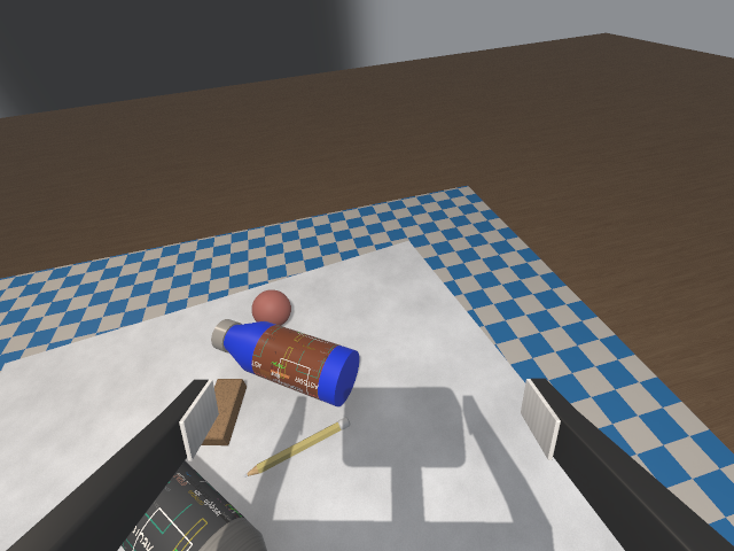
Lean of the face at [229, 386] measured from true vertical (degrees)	90 deg
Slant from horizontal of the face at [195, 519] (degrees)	23 deg
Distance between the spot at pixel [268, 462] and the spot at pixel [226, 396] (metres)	0.068 m
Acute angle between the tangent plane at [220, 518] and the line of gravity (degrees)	44 deg
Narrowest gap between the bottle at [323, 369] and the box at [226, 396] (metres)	0.007 m
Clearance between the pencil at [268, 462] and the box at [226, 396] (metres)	0.030 m
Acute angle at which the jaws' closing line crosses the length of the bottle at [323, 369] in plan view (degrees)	23 deg
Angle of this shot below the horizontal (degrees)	43 deg
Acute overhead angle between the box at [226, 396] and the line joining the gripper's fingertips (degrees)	88 deg
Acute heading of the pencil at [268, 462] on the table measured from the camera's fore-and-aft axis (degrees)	66 deg
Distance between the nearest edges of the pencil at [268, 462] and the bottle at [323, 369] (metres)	0.009 m
